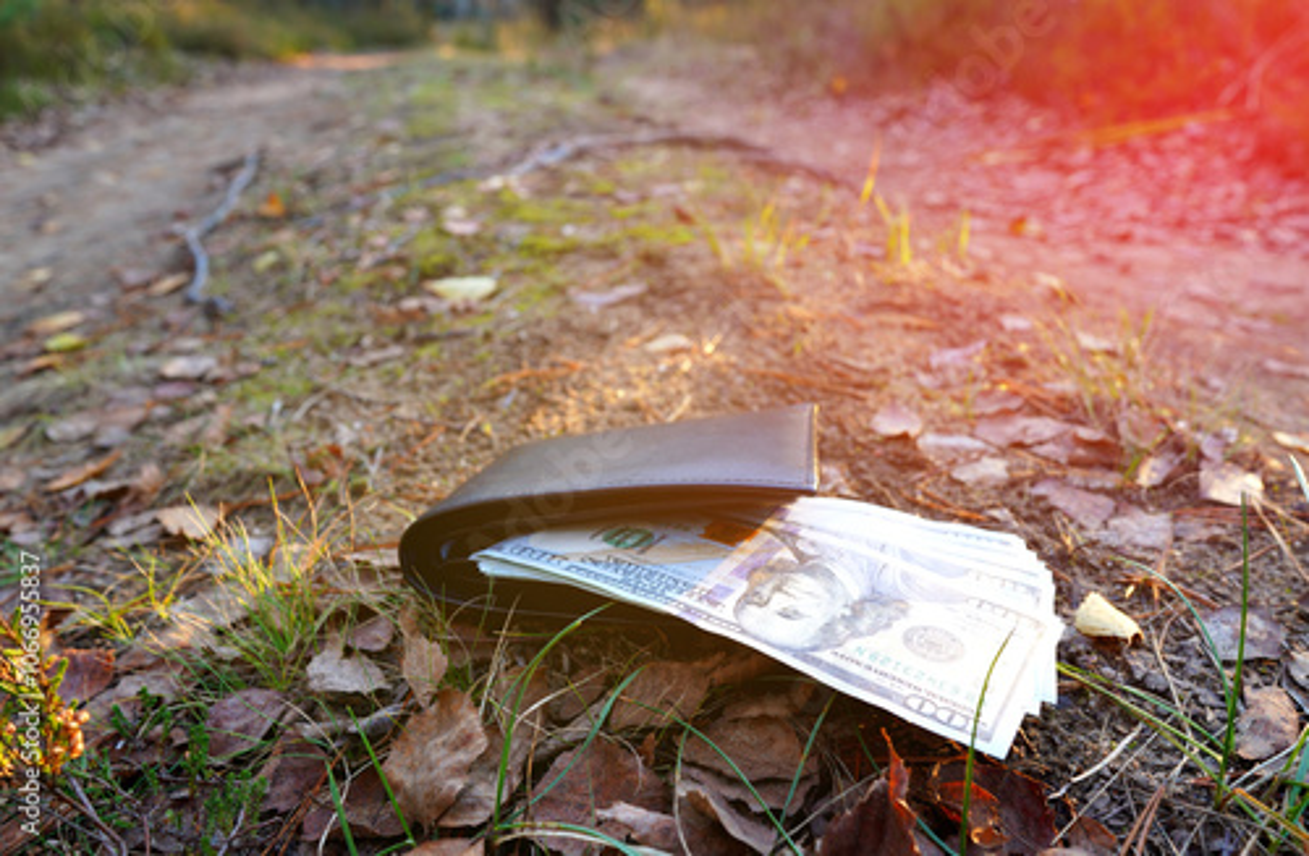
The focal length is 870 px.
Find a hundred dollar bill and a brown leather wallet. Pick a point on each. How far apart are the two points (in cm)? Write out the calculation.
Hundred dollar bill: pixel (820, 613), depth ≈ 20.0 cm
Brown leather wallet: pixel (606, 493), depth ≈ 20.9 cm
Offset in the image plane ≈ 5.7 cm
Depth offset = 20.9 − 20.0 = 0.9 cm
Distance = √(offset in the image plane² + depth offset²) = √(5.7² + 0.9²) = 5.8 cm
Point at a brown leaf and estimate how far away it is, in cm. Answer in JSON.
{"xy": [435, 757], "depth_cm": 18.4}
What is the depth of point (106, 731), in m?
0.20
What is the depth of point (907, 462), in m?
0.28
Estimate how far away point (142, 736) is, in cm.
20.2
